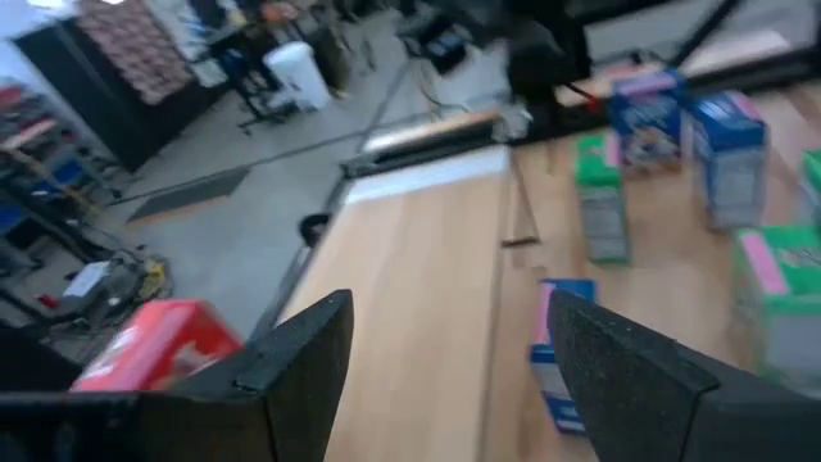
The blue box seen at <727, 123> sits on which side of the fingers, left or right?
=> Right, as far as I can tell.
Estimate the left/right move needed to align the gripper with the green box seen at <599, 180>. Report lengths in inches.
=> It comes to 6.4 in to the right.
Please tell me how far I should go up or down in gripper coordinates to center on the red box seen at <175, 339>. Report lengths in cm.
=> For the arm to point straight at the red box seen at <175, 339>, its up/down shift in the tool frame is 6.1 cm down.
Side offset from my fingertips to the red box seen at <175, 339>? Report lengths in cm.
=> Close to 12.7 cm to the left.
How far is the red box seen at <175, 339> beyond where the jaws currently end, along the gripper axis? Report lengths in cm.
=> 7.5 cm more.
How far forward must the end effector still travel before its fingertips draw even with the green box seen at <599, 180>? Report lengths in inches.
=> The green box seen at <599, 180> is 11.3 in ahead.
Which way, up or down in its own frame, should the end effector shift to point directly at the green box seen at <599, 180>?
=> In the gripper's frame, pointing straight at the green box seen at <599, 180> requires the gripper to move down.
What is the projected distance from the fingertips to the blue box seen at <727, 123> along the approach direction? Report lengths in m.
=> 0.287 m more.
